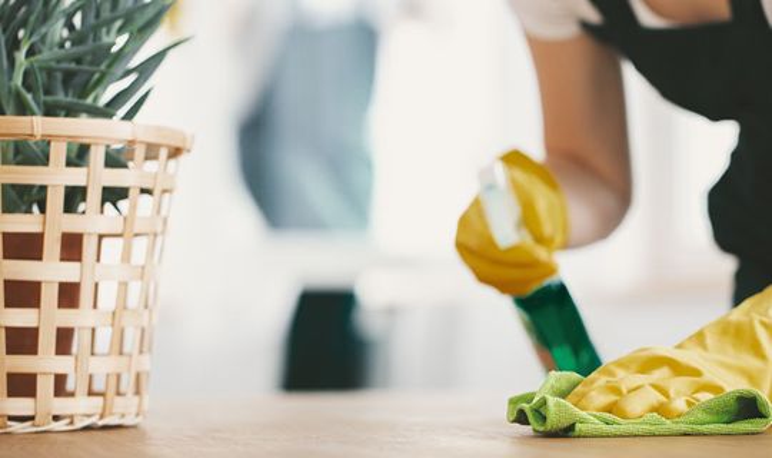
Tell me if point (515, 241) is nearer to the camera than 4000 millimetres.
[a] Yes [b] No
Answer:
a
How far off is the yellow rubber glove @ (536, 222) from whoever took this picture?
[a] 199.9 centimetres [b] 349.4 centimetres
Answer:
a
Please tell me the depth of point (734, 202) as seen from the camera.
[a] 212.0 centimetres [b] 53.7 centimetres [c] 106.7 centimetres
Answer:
a
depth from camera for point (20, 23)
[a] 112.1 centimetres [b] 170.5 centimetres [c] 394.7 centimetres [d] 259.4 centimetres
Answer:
b
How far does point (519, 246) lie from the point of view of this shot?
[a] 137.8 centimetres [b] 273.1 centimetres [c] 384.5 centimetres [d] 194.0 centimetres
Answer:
d
